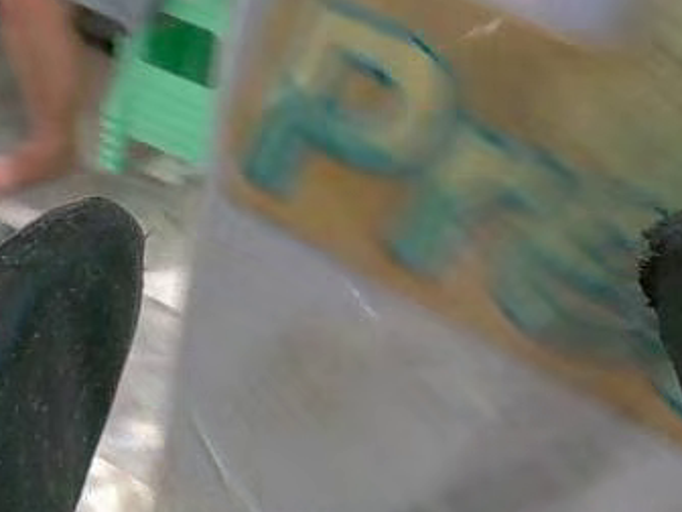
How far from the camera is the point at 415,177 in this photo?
0.401 ft

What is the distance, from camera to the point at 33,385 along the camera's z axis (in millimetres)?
70

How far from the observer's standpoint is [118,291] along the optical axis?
0.309ft

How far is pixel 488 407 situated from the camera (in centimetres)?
12.9

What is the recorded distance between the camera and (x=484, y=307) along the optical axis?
0.404ft

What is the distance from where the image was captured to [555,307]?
4.36 inches

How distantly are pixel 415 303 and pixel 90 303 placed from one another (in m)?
0.061

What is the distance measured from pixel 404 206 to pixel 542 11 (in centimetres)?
3.5

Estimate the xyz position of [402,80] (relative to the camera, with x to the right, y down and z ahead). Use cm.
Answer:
(0.9, -2.5, 11.7)

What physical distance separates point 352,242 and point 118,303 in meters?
0.048

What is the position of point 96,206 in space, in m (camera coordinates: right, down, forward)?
(-0.029, -0.006, 0.098)

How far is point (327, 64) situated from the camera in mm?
120

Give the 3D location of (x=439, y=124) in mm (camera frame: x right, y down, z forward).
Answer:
(14, -19, 117)

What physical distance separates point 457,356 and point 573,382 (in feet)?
0.075

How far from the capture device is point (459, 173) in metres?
0.118

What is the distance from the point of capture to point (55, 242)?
0.082 m
